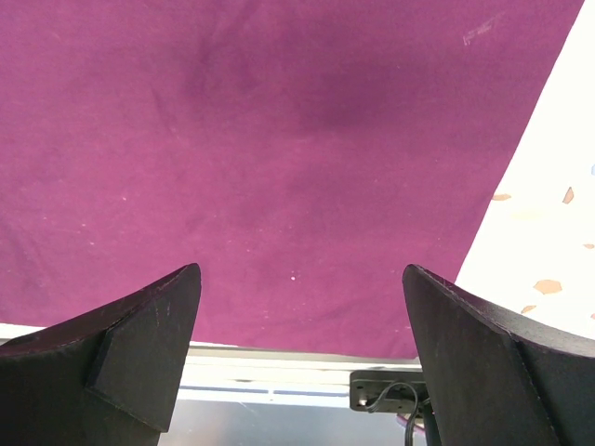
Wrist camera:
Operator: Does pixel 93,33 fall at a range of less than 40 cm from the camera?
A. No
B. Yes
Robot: B.
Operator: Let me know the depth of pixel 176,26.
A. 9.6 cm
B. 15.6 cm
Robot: B.
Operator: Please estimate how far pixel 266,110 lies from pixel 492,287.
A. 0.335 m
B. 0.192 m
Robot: B.
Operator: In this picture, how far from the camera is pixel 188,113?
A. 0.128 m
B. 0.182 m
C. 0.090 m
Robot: B.
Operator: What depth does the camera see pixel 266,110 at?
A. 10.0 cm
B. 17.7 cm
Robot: B.
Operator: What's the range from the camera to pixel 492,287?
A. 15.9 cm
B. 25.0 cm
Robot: B.
